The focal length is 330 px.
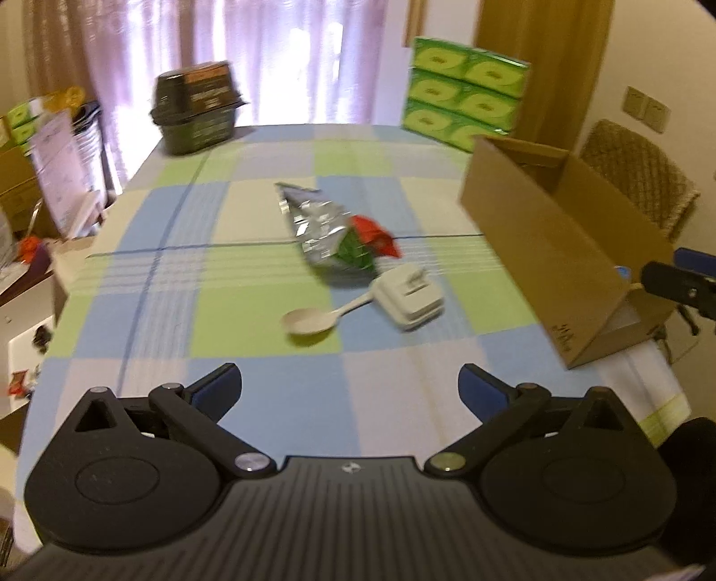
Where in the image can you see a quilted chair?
(640,179)

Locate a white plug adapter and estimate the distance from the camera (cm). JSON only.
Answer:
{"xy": [410, 297], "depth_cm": 33.0}

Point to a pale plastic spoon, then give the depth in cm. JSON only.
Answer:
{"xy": [313, 318], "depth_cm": 33.3}

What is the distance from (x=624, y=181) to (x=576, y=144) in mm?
285

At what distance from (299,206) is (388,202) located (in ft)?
0.532

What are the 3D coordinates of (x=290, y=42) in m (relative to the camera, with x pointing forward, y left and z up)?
(1.212, 0.279, 1.112)

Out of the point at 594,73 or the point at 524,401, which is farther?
the point at 594,73

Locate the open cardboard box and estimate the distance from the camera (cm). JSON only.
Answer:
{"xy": [537, 233], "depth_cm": 34.7}

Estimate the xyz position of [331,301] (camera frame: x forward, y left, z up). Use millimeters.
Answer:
(360, 21, -17)

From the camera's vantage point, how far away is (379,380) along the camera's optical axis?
29.5 cm

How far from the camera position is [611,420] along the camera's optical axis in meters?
0.066

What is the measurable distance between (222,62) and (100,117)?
115.1cm

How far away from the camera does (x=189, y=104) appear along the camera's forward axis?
50.9cm

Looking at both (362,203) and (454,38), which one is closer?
(362,203)

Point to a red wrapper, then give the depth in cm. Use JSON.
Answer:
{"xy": [374, 235], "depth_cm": 39.4}

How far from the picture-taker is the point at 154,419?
0.259 feet

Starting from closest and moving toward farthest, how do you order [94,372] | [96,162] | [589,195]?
1. [94,372]
2. [589,195]
3. [96,162]

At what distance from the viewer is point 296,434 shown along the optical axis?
0.251 meters

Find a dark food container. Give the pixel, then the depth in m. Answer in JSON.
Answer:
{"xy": [197, 112], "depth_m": 0.529}

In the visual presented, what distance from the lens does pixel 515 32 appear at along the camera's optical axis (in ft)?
2.011

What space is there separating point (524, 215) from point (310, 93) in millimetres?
1412

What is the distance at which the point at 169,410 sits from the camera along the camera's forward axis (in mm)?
75

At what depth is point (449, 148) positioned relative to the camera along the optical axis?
71.6cm
